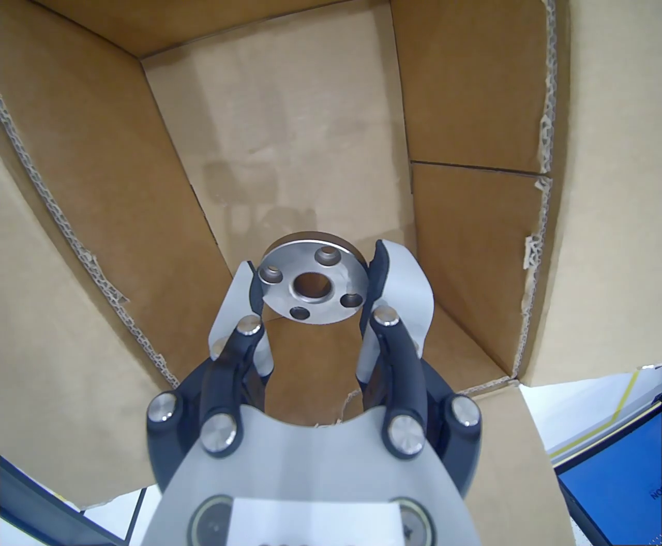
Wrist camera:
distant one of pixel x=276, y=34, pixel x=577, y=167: pixel x=276, y=34
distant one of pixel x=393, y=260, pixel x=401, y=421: pixel x=393, y=260
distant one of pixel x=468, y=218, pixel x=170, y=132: pixel x=170, y=132
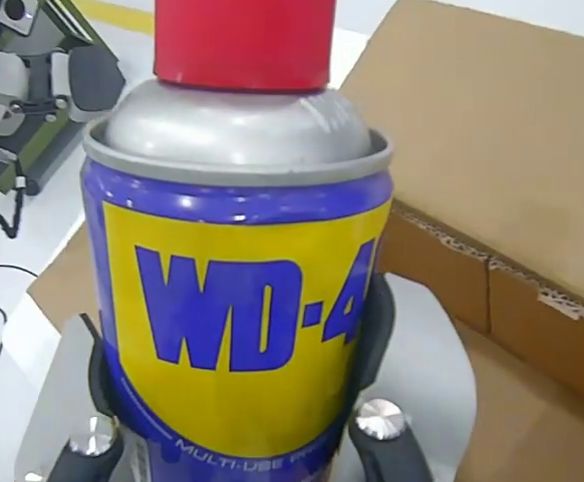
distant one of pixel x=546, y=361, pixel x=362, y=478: pixel x=546, y=361
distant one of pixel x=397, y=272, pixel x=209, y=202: pixel x=397, y=272
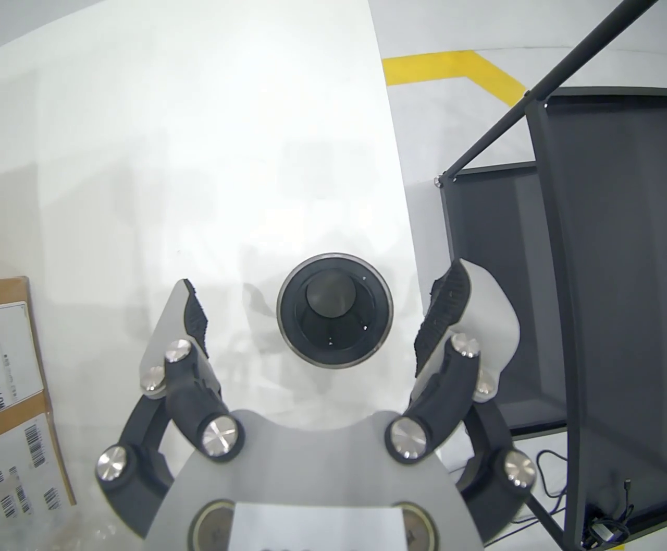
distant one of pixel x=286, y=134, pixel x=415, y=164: pixel x=415, y=164
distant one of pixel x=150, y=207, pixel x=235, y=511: pixel x=150, y=207
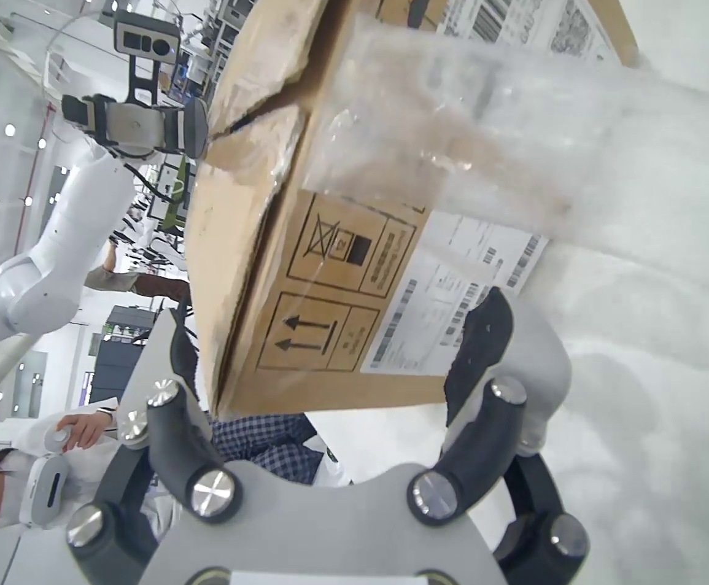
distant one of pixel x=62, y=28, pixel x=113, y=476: pixel x=62, y=28
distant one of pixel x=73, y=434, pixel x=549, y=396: pixel x=73, y=434
